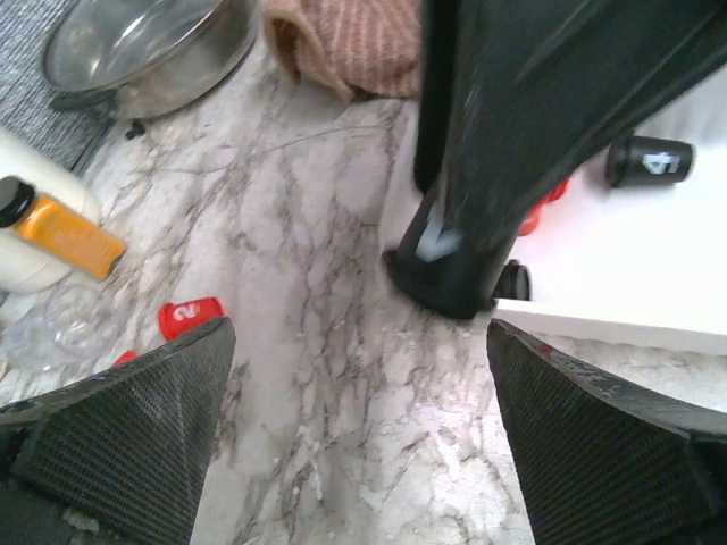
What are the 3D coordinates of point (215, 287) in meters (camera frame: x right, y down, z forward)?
(-0.124, 0.011, 0.373)

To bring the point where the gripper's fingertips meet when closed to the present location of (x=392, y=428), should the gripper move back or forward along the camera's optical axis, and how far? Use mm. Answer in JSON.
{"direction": "forward", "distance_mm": 124}

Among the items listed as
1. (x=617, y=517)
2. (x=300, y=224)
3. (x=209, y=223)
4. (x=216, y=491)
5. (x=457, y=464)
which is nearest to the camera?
(x=617, y=517)

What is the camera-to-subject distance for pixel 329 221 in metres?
0.362

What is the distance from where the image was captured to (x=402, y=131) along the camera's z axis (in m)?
0.379

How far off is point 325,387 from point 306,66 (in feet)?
0.877

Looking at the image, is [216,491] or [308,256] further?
[308,256]

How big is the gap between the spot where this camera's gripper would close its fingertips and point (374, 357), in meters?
0.154

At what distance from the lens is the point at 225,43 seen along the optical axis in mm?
468

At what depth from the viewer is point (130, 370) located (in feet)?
0.317

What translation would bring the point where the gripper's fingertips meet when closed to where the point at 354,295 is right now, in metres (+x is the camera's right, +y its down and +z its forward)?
(0.000, -0.002, 0.174)

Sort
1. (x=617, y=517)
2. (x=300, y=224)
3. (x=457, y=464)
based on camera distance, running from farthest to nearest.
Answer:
(x=300, y=224)
(x=457, y=464)
(x=617, y=517)

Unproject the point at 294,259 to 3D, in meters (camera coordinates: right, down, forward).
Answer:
(-0.055, -0.012, 0.358)

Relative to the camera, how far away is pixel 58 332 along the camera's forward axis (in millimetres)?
412

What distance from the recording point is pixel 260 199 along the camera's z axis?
15.81 inches

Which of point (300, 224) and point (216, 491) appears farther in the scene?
point (300, 224)

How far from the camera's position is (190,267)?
394mm

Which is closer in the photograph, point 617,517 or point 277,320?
point 617,517

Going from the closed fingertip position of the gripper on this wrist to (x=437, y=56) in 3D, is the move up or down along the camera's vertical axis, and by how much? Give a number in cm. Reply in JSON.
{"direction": "up", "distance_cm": 7.0}

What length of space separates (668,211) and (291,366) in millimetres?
266

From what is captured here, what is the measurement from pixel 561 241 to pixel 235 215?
0.273m

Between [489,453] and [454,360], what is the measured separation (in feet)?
0.188

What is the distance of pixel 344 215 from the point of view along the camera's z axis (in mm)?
360

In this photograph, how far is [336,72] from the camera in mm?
382

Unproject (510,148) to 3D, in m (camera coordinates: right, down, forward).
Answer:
(0.031, -0.026, 0.092)

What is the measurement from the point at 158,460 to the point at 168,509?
1.5cm

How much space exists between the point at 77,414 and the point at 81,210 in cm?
43.9
